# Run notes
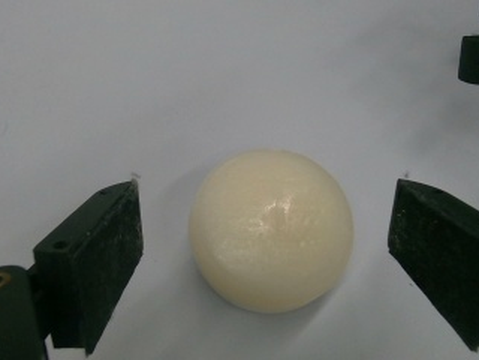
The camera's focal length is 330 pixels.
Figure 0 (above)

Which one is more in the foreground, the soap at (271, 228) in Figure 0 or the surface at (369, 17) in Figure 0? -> the soap at (271, 228) in Figure 0
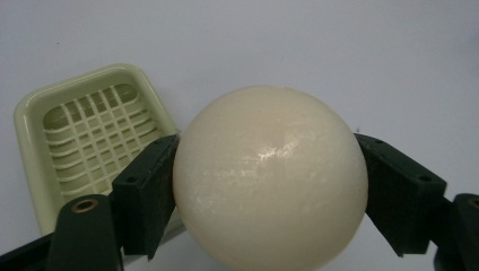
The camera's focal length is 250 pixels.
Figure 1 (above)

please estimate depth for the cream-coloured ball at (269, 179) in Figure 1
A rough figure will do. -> approximately 68 mm
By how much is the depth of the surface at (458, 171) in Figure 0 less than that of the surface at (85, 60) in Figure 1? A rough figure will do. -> 34 mm
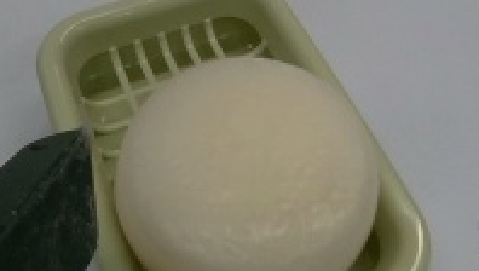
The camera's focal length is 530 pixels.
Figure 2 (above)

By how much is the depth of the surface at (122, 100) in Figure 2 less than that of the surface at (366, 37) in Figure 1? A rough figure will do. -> 97 mm
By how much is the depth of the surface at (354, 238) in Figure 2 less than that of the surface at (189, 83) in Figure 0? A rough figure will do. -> 74 mm
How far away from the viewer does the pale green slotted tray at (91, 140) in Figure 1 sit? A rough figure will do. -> approximately 166 mm
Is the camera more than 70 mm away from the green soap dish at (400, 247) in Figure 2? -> yes
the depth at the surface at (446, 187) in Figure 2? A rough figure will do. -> approximately 184 mm
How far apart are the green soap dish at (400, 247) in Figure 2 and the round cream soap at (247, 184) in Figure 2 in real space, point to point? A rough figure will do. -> approximately 46 mm
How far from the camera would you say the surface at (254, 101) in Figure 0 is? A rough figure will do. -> approximately 201 mm
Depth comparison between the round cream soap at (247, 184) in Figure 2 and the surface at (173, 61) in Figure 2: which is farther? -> the surface at (173, 61) in Figure 2
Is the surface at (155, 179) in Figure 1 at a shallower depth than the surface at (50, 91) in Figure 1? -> yes
